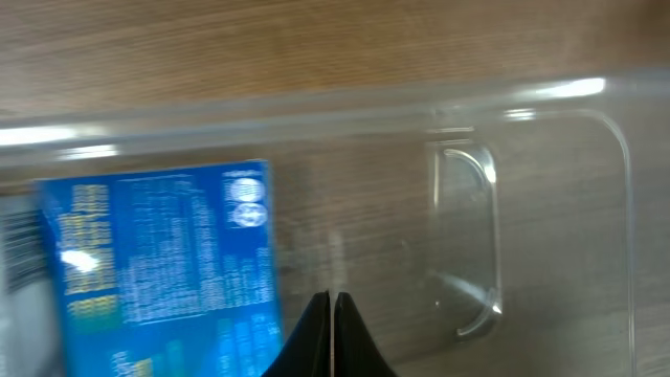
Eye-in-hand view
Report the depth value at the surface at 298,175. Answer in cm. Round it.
About 17 cm
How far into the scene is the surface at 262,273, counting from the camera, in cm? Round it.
About 13 cm
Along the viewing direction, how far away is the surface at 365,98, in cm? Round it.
About 17 cm
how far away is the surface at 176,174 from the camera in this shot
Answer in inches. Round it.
About 5 in
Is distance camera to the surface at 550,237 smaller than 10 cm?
No
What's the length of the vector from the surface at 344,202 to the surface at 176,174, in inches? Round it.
About 3 in
